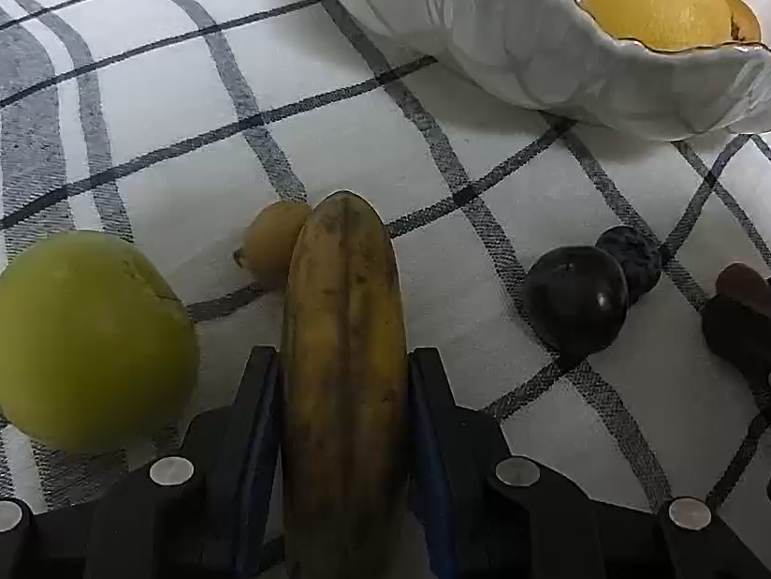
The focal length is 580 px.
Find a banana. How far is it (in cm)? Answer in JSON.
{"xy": [347, 446], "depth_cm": 9.3}
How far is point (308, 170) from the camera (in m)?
0.180
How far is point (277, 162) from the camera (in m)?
0.181
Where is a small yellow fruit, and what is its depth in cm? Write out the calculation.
Pixel: (269, 243)
Edge pixels: (256, 281), (283, 201)
Apparent size = √((283 − 256)² + (281 − 201)²) = 84 px
True size ≈ 2.2 cm
Depth = focal length × true size / apparent size = 580 × 2.2 / 84 = 15.2 cm
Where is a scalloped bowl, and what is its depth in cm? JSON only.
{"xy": [472, 2], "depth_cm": 13.8}
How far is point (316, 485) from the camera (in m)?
0.091
